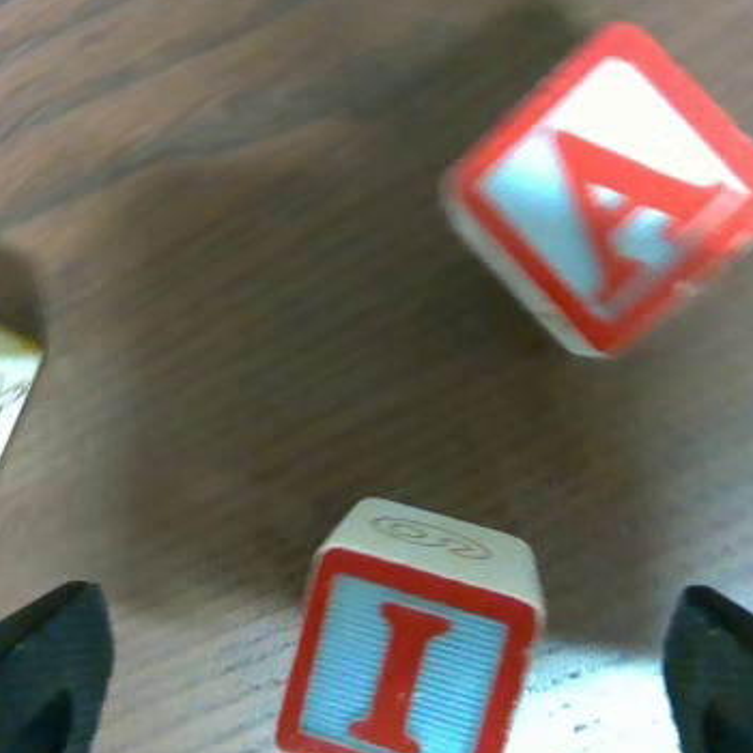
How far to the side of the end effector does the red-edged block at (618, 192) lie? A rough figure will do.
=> 29 mm right
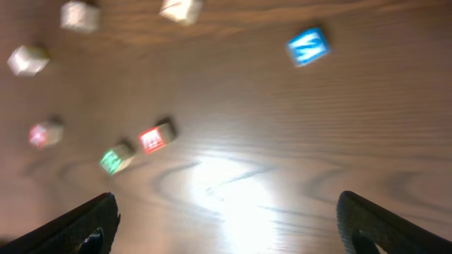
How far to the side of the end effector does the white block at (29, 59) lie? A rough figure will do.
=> 318 mm left
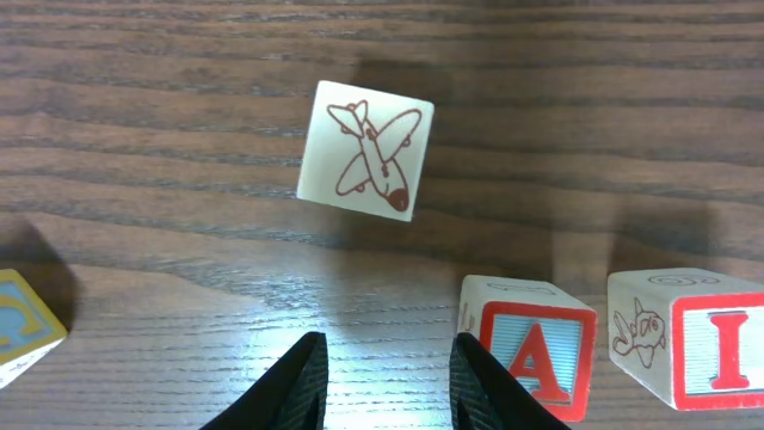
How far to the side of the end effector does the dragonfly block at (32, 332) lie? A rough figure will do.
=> 109 mm left
